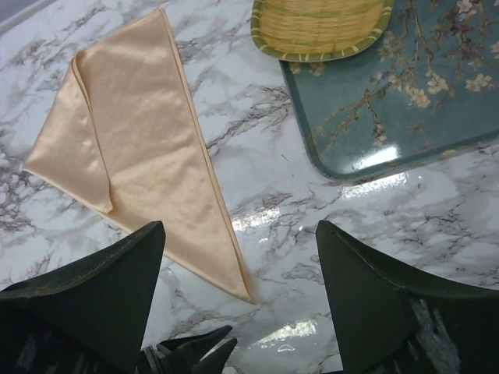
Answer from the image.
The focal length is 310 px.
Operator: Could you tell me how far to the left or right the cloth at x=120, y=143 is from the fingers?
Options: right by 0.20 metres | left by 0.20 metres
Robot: left by 0.20 metres
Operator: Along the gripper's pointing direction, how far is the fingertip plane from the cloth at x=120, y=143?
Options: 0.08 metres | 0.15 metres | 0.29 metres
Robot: 0.29 metres
